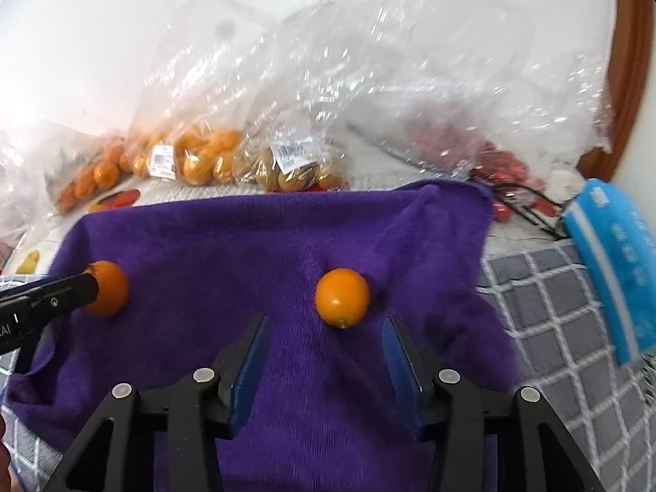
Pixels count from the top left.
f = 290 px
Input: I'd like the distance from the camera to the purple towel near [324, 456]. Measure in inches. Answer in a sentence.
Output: The purple towel near [324, 456] appears at a camera distance of 4.7 inches.
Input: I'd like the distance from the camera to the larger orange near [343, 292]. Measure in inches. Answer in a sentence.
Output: The larger orange near [343, 292] appears at a camera distance of 6.1 inches.
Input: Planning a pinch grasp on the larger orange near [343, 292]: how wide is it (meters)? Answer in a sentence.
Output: In reality, the larger orange near [343, 292] is 0.031 meters wide.
